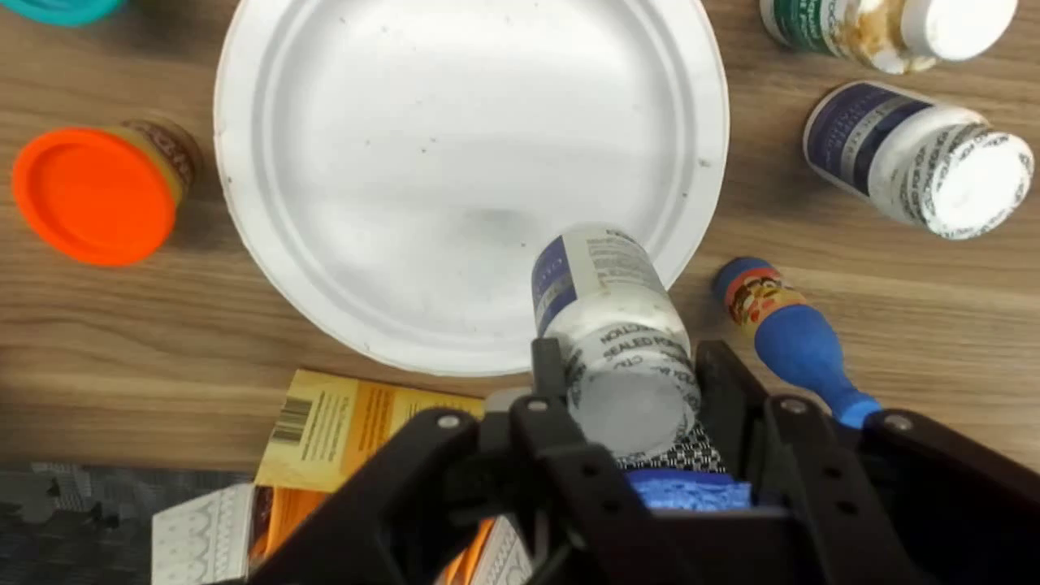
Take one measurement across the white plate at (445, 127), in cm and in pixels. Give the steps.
Physical span ≈ 21.8 cm
Edge pixels: (225, 188), (719, 188)
Span in pixels = 719 - 225 = 494 px
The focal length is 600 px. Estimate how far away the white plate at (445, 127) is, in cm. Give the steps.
Distance = focal length × physical span / span in pixels = 600 × 21.8 / 494 = 26.5 cm
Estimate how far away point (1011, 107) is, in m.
0.287
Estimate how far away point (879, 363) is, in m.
0.359
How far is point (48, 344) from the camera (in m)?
0.305
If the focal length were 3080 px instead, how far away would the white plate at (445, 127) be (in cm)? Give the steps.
Distance = focal length × physical span / span in pixels = 3080 × 21.8 / 494 = 135.9 cm
